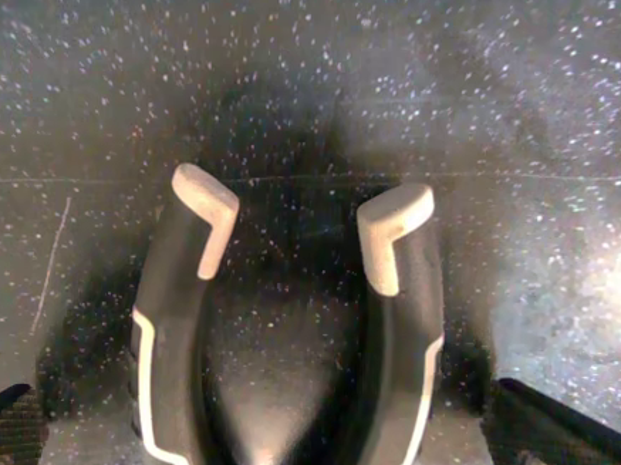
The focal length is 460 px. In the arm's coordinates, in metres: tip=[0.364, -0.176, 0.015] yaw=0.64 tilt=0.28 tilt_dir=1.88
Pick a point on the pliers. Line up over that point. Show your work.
Pliers: pixel (175, 340)
Spot straight below the gripper: (254, 408)
Offset right in the image ≈ -0.015 m
Offset up in the image ≈ 0.020 m
Image right, in the arm's axes = (cos(yaw), sin(yaw)) = (cos(0.64), sin(0.64)) = (0.802, 0.597)
Image up, in the arm's axes = (-sin(yaw), cos(yaw)) = (-0.597, 0.802)
Move = offset right × image right + offset up × image up = -0.015 × (0.802, 0.597) + 0.020 × (-0.597, 0.802) = (-0.024, 0.007) m
Goal = tip + move = (0.364, -0.176) + (-0.024, 0.007) = (0.340, -0.169) m
Distance to move = √((-0.024)² + 0.007²) = 0.025 m
Lined up before the move (within 0.02 m)? 0.025 ≥ 0.02, so no
